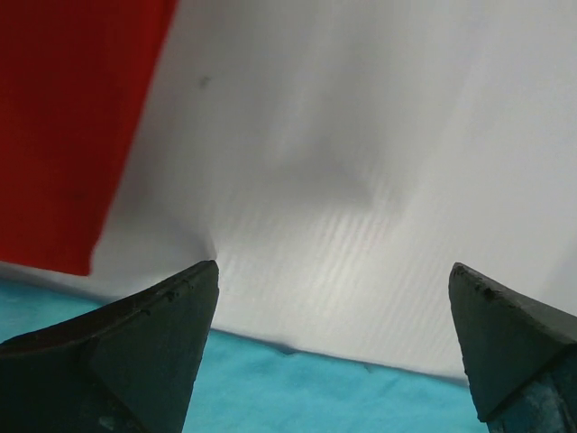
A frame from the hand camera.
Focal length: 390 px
Sideways move to line up with the red t-shirt at (33,127), please.
=> Left: 8 centimetres
Sideways move to line up with the turquoise t-shirt at (312,388), please.
=> Left: 1 centimetre
